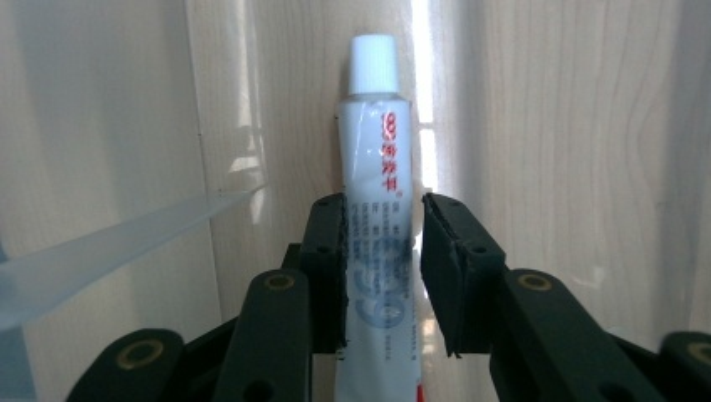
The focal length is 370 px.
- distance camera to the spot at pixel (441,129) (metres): 0.122
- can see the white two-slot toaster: No.
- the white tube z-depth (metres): 0.091
